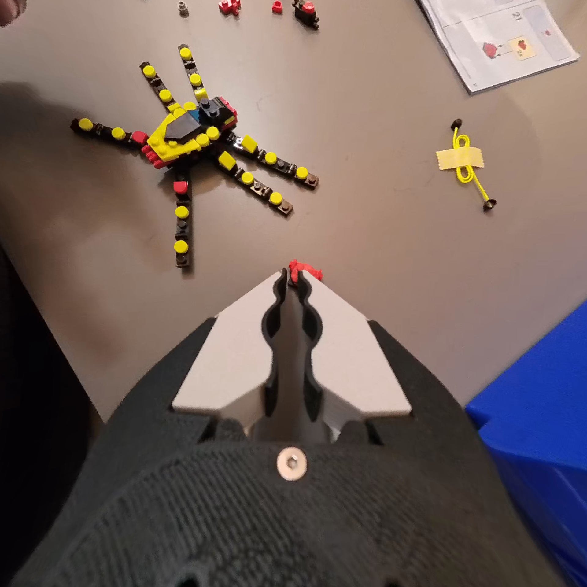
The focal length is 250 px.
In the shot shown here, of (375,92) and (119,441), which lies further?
(375,92)

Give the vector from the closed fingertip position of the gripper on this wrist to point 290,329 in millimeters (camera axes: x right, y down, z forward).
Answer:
(-2, 38, 6)

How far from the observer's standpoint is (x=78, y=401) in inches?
6.08

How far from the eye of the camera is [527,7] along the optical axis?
208mm

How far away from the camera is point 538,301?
0.168m

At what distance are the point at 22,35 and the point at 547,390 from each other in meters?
0.414

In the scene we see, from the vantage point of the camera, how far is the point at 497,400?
5.44 inches

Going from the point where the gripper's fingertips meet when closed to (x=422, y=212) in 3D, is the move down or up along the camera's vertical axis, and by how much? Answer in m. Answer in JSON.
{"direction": "up", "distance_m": 0.043}

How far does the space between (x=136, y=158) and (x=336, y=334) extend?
7.43 inches

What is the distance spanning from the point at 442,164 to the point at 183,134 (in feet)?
0.595

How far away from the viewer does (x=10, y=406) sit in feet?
0.455

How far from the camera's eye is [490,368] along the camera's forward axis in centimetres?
15.9

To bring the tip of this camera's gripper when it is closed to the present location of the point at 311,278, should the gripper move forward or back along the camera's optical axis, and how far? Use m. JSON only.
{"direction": "back", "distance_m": 0.032}

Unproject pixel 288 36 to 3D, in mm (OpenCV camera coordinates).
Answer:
(-4, -206, 197)

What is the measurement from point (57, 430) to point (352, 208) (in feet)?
0.777

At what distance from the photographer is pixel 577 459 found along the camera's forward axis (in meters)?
0.083

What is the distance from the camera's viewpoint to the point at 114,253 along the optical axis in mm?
162

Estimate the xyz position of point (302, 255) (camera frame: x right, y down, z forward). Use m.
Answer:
(0.006, -0.026, 0.168)

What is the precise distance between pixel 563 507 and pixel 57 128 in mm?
353

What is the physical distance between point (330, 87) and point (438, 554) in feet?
0.827

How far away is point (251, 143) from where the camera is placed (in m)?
0.167

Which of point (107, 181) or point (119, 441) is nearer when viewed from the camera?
point (119, 441)

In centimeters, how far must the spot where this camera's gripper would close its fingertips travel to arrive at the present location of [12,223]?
18.9

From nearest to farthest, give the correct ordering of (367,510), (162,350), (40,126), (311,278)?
(367,510) < (311,278) < (162,350) < (40,126)

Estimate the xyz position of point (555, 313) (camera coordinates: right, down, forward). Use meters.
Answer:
(0.178, 0.014, 0.167)

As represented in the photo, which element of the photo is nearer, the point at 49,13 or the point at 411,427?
the point at 411,427

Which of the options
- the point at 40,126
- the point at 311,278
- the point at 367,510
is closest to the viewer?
the point at 367,510
